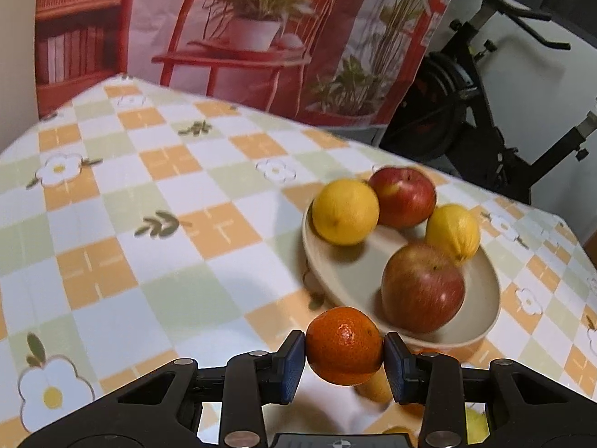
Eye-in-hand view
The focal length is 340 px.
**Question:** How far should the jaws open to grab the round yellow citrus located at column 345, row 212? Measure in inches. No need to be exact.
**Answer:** 2 in

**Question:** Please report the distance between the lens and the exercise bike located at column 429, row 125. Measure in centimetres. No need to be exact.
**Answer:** 129 cm

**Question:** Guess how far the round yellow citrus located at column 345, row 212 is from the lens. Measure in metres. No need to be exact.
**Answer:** 0.27 m

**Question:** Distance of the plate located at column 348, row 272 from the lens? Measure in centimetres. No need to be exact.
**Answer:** 28 cm

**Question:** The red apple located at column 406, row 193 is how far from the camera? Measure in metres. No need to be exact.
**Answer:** 0.31 m

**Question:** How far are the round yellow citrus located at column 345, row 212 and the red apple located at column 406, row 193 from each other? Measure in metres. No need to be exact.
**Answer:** 0.07 m

